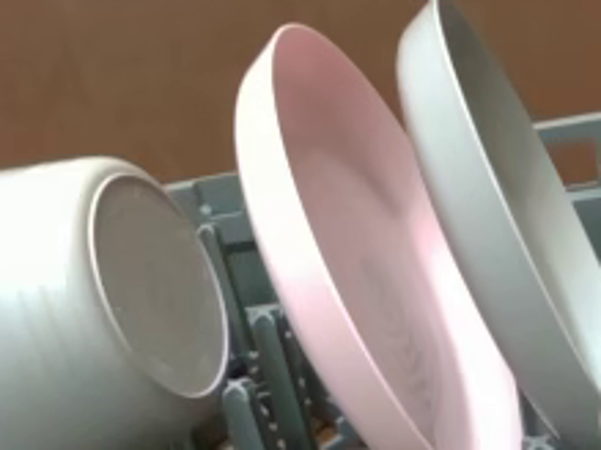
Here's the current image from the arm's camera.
Between pixel (229, 281) and pixel (338, 369), which is at greater depth?
=> pixel (229, 281)
Between pixel (231, 407) and pixel (26, 89), which is at greater depth?
=> pixel (26, 89)
Between pixel (454, 135) and pixel (459, 45), which is at greater depth?
=> pixel (459, 45)
Depth to pixel (544, 369), please. No need to be exact.
=> 0.24 meters
Taking depth into account, what's the distance between pixel (459, 45) and pixel (338, 369)? No need to be exact.
=> 0.14 meters
How far is it from pixel (26, 89) over to pixel (544, 369)? No need to be exact.
=> 0.51 meters
